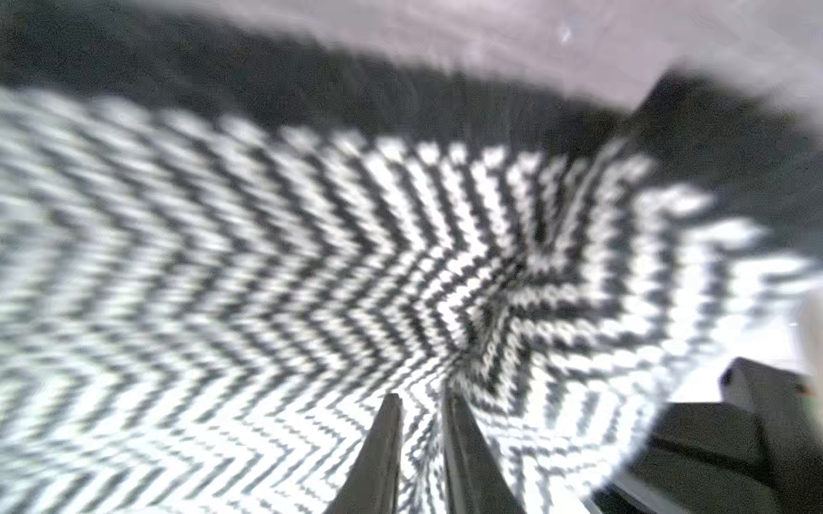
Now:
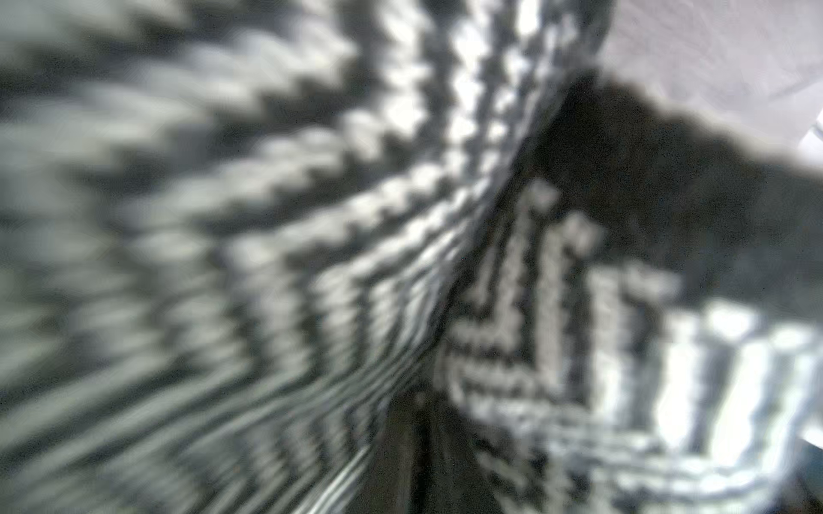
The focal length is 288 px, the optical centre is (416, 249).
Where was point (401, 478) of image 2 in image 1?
moved
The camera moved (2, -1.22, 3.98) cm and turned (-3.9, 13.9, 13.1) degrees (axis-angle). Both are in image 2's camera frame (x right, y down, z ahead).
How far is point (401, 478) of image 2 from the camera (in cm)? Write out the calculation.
Same point in image 1: it moved, so can't triangulate
Depth by eye ≈ 6.3 cm
